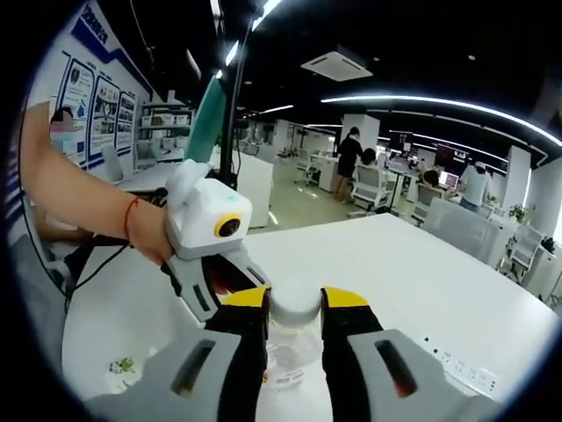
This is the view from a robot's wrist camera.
Say which is more distant from the camera: the point at (185, 136) or the cap near (295, 300).
Answer: point at (185, 136)
Depth estimate for the point at (342, 92), please. (in m) Digits only.
Answer: 3.88
Could you check which is nearer to the camera, the point at (287, 123) or the point at (164, 316)?
Answer: point at (164, 316)
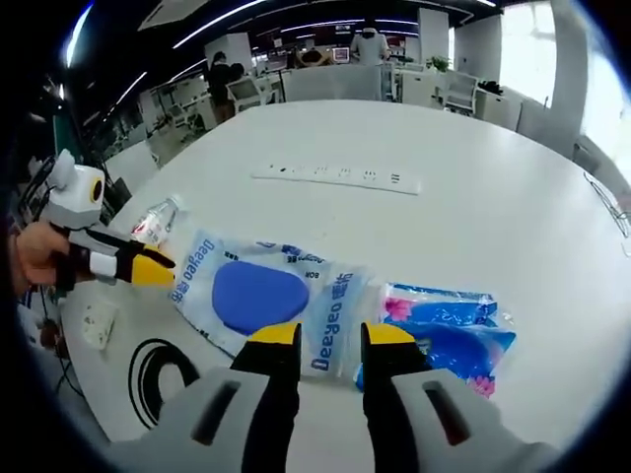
Say which is more distant from the camera: the point at (162, 135) or the point at (159, 243).
Answer: point at (162, 135)
Depth estimate for the point at (170, 99), please. (in m) Digits only.
Answer: 3.21
Could you check which is nearer to the camera, the point at (463, 93) or the white power strip near (340, 175)?
Answer: white power strip near (340, 175)
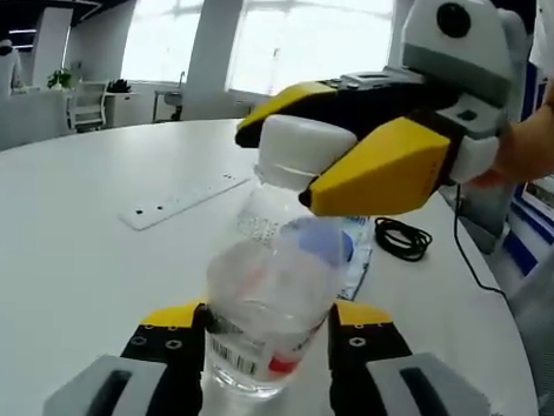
Say which is more distant from the camera: the white cap near (286, 141) or the white power strip near (182, 202).
Answer: white power strip
Depth estimate for the point at (227, 319), please. (in m) Digits only.
Answer: 0.09
Could you check which is nearer to the camera, the point at (134, 79) or the point at (465, 288)?
Answer: point at (465, 288)
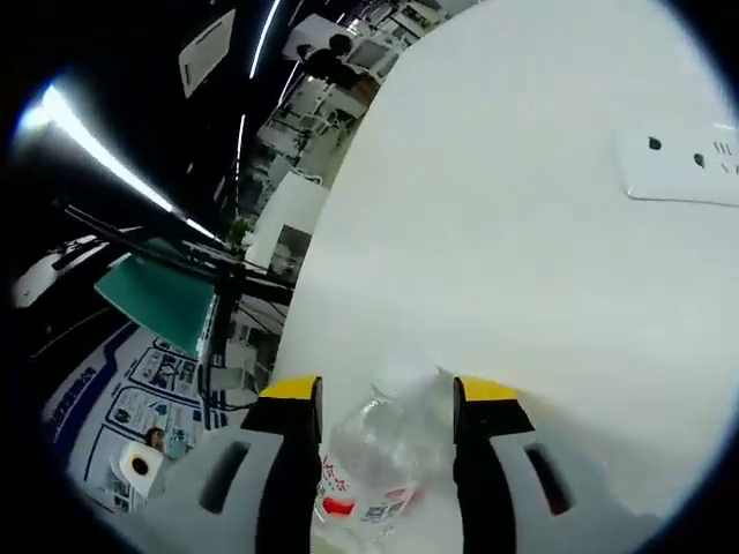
Say which is more distant from the camera: the point at (501, 234) or the point at (438, 237).
Answer: point at (438, 237)
Depth estimate for the point at (293, 397), please. (in m) Digits only.
Answer: 0.08
Could you check which is nearer to the camera, the point at (394, 360) or the point at (260, 384)?
Answer: point at (394, 360)
